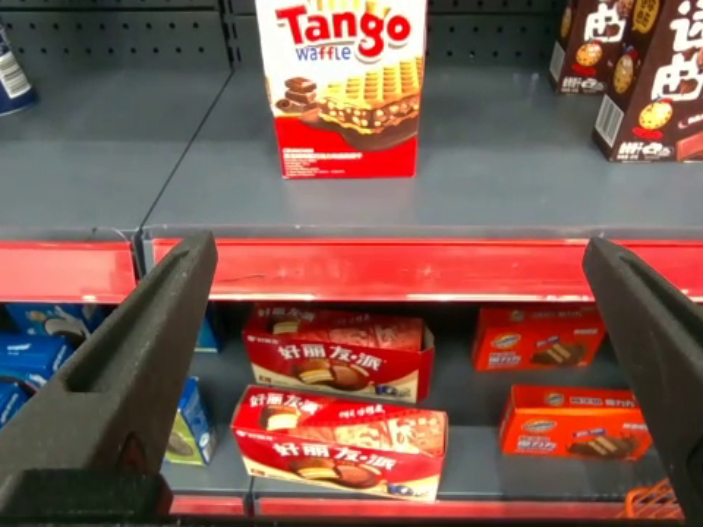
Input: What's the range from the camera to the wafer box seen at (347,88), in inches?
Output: The estimated depth of the wafer box seen at (347,88) from the camera is 11.8 in.
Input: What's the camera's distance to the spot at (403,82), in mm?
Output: The camera sees the spot at (403,82) at a depth of 296 mm.
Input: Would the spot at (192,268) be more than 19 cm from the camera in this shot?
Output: no
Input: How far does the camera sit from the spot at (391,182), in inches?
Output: The camera is separated from the spot at (391,182) by 13.3 in.
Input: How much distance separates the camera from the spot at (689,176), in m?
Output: The estimated depth of the spot at (689,176) from the camera is 0.332 m.
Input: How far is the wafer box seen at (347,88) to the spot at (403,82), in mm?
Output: The distance of the wafer box seen at (347,88) from the spot at (403,82) is about 35 mm.
